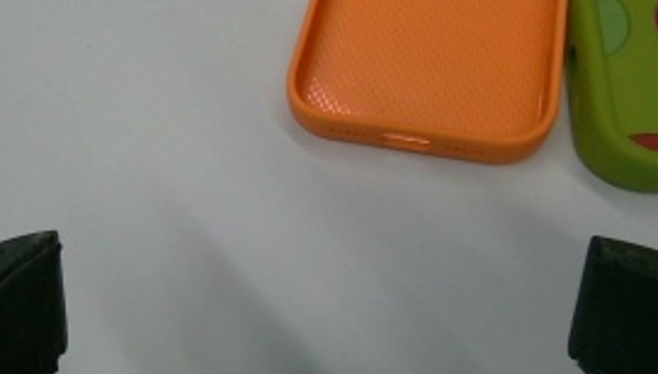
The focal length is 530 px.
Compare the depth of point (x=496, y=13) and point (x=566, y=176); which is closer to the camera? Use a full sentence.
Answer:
Between point (x=496, y=13) and point (x=566, y=176), the one that comes first in depth is point (x=566, y=176).
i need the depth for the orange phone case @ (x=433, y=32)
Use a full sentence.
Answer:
The camera depth at the orange phone case @ (x=433, y=32) is 176 mm.
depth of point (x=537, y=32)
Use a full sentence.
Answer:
From the viewpoint of this photo, point (x=537, y=32) is 172 mm away.
